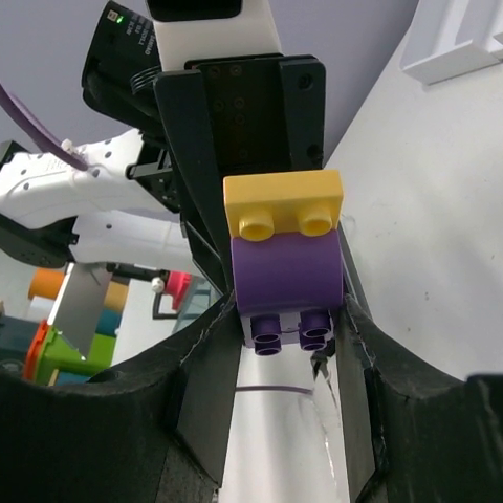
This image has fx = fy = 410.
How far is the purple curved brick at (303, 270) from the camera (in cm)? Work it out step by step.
Physical span ≈ 3.2 cm
Edge pixels: (234, 276), (342, 268)
Apparent span = √((342 - 234)² + (276 - 268)²) = 108 px
Depth = focal length · physical span / apparent span = 410 · 3.2 / 108 = 12.1 cm
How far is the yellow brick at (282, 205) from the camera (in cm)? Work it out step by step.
Physical span ≈ 3.2 cm
Edge pixels: (226, 209), (342, 201)
Apparent span = √((342 - 226)² + (209 - 201)²) = 116 px
Depth = focal length · physical span / apparent span = 410 · 3.2 / 116 = 11.3 cm
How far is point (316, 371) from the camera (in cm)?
57.2
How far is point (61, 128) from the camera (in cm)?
66.4
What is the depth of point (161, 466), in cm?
6.7
